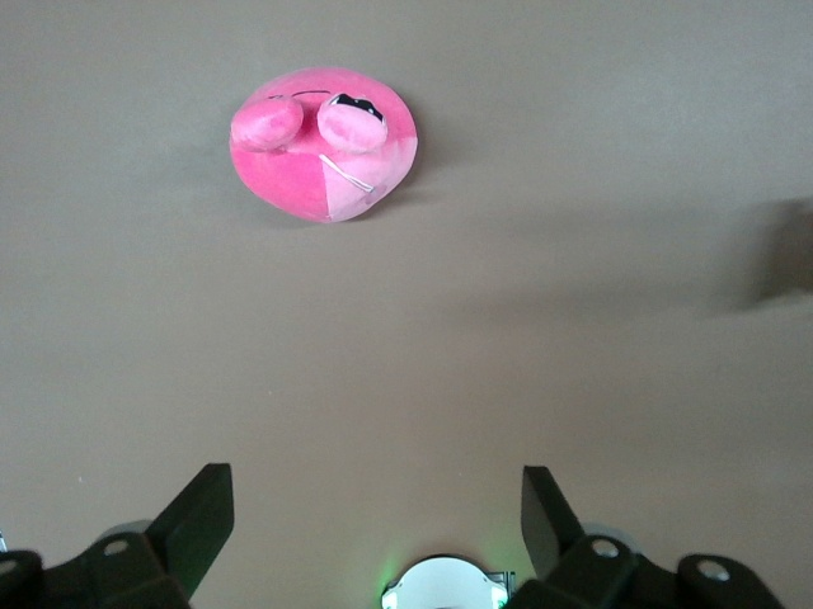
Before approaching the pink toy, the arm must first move 0.062 meters to the left and 0.178 meters up.
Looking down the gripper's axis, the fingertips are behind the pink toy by 0.256 meters.
